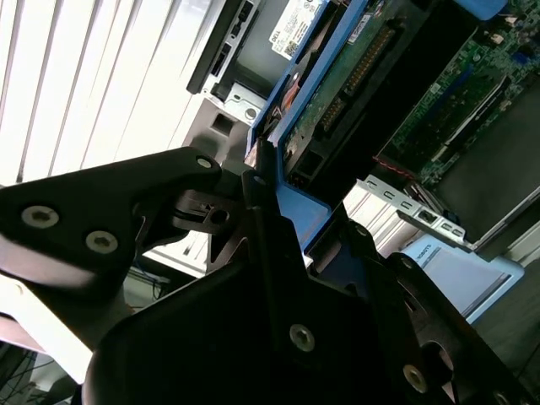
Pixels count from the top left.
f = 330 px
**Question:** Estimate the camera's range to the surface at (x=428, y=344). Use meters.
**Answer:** The surface at (x=428, y=344) appears at a camera distance of 0.103m.

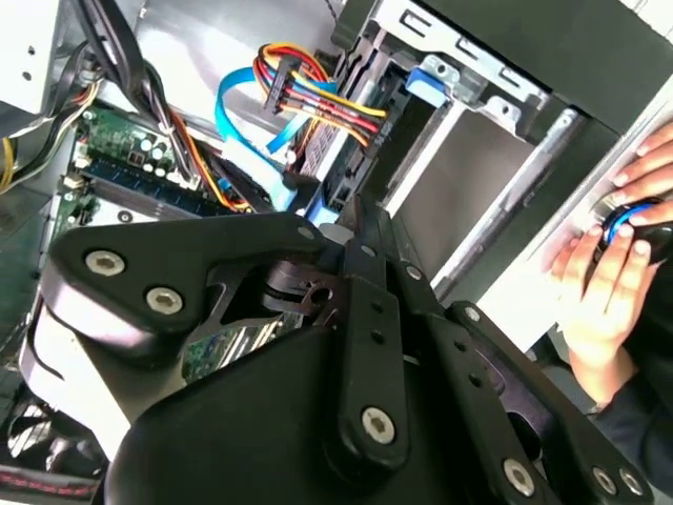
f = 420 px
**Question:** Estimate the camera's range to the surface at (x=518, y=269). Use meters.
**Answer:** The surface at (x=518, y=269) appears at a camera distance of 0.440m.

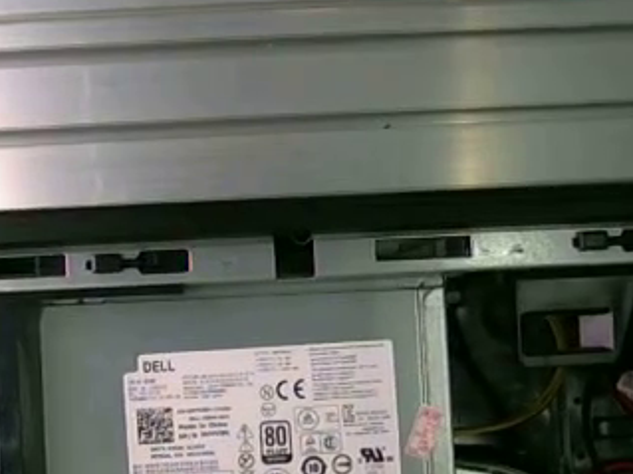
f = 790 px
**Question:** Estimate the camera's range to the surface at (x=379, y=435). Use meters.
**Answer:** The surface at (x=379, y=435) appears at a camera distance of 0.223m.

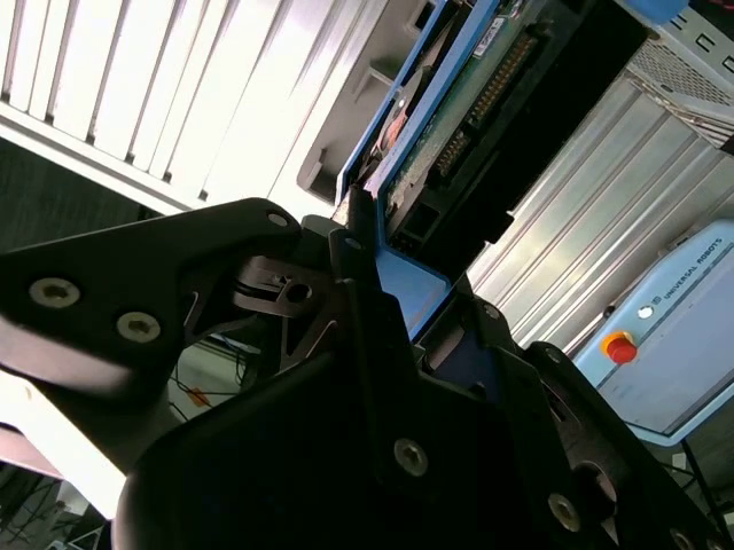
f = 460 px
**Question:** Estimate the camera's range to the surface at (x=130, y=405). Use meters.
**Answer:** The surface at (x=130, y=405) appears at a camera distance of 0.069m.

